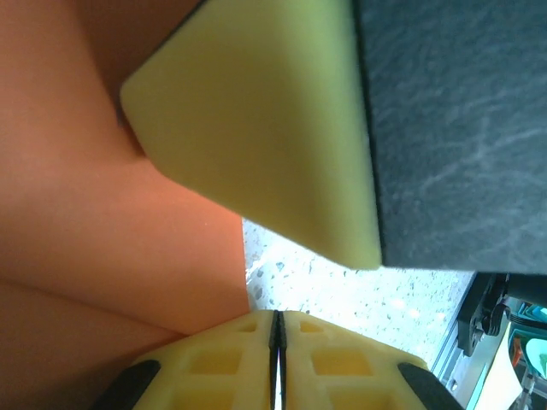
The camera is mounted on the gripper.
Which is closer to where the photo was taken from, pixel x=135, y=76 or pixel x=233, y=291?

pixel x=135, y=76

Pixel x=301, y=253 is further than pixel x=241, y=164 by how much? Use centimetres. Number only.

6.1

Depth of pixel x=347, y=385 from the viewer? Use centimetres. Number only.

5.6

